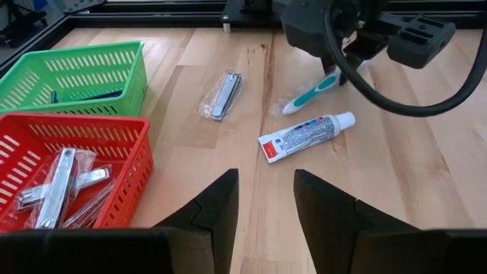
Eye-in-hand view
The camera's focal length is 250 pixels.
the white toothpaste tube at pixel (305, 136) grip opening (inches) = 1.1
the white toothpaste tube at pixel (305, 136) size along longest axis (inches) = 4.2
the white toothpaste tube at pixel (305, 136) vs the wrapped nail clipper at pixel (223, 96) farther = wrapped nail clipper
